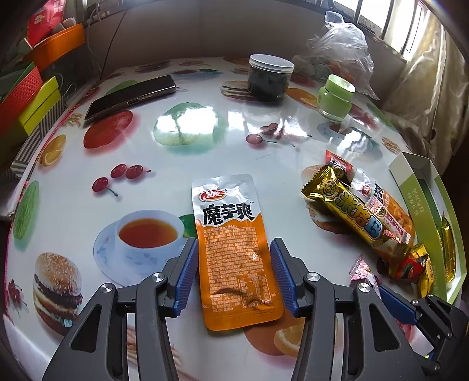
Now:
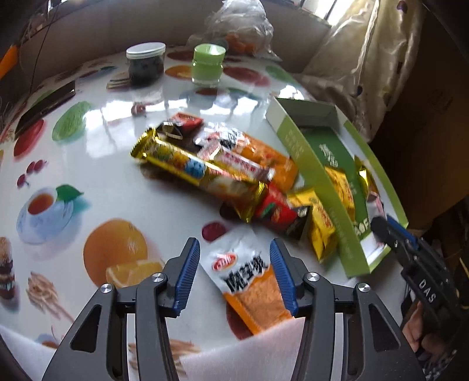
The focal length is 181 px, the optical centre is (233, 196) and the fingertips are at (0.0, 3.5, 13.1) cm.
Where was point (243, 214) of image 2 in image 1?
[392, 270]
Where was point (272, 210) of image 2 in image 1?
[409, 268]
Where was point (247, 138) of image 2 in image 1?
[386, 194]
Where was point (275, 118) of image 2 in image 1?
[400, 172]
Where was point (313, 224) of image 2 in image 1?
[425, 275]
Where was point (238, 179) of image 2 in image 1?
[399, 243]
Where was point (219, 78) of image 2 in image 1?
[345, 116]
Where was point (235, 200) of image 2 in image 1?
[392, 259]
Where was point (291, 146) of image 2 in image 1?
[412, 203]
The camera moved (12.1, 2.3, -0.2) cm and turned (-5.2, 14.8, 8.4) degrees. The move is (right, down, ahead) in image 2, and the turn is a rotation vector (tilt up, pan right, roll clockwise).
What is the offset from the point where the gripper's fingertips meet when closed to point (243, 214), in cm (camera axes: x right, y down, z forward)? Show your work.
In image 1: (392, 270)
Lens distortion: too large to triangulate
Estimated depth ≈ 15.6 cm
Right of the camera = (x − centre x) × depth / focal length = (243 − 233) × 15.6 / 181 = 0.9 cm
Down from the camera = (y − centre y) × depth / focal length = (214 − 196) × 15.6 / 181 = 1.6 cm
Offset = (right, down, depth) − fingertips = (0.9, 1.6, 15.6) − (0.0, 3.5, 13.1) = (0.9, -1.9, 2.5) cm
Would the fingertips close on that exact spot? no
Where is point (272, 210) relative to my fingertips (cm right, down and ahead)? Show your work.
In image 1: (409, 268)
Lens distortion: too large to triangulate
Estimated depth ≈ 15.7 cm
Right of the camera = (x − centre x) × depth / focal length = (272 − 233) × 15.7 / 181 = 3.4 cm
Down from the camera = (y − centre y) × depth / focal length = (210 − 196) × 15.7 / 181 = 1.2 cm
Offset = (right, down, depth) − fingertips = (3.4, 1.2, 15.7) − (0.0, 3.5, 13.1) = (3.4, -2.3, 2.6) cm
Would the fingertips close on that exact spot? no
